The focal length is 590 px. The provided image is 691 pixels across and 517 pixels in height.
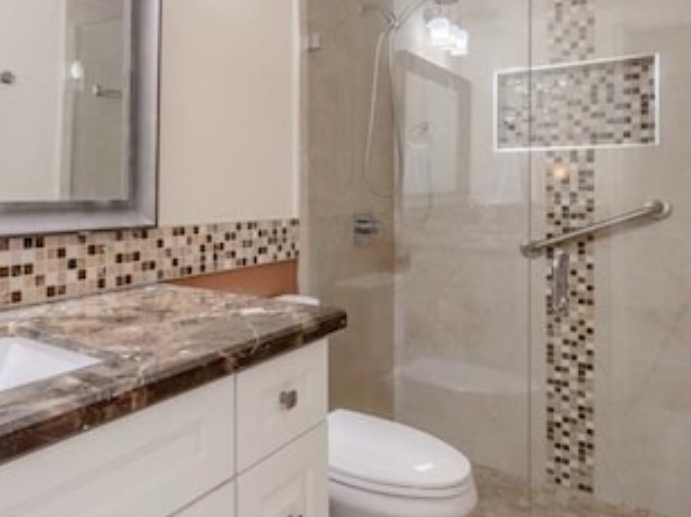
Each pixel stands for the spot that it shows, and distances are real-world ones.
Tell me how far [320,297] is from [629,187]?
3.95ft

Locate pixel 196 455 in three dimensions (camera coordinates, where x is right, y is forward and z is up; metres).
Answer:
(-0.23, 0.88, -0.28)

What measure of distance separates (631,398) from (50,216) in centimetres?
216

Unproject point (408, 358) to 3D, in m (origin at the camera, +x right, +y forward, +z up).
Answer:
(0.23, 2.61, -0.40)

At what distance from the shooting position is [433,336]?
2592 millimetres

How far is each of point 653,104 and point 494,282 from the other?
0.86 m

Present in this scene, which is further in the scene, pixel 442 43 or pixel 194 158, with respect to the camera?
pixel 442 43

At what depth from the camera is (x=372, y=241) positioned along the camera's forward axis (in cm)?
250

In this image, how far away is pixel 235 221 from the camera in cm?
181

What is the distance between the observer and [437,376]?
2.57 m

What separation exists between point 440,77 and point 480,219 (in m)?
0.59

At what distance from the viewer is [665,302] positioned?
238 cm

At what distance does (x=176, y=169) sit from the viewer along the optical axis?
1566 millimetres

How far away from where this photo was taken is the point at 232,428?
0.95m

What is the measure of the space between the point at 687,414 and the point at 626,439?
219 mm

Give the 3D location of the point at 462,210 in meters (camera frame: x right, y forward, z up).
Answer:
(0.45, 2.46, 0.21)

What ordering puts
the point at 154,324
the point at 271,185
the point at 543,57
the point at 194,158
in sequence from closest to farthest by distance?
the point at 154,324 < the point at 194,158 < the point at 271,185 < the point at 543,57

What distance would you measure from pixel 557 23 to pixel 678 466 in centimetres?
166

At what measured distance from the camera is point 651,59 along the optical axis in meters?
2.26

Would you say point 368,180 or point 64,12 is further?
point 368,180

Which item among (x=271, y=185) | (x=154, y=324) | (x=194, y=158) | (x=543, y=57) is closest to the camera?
(x=154, y=324)

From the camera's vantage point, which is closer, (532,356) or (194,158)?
(194,158)

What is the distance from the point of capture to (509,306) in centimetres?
249
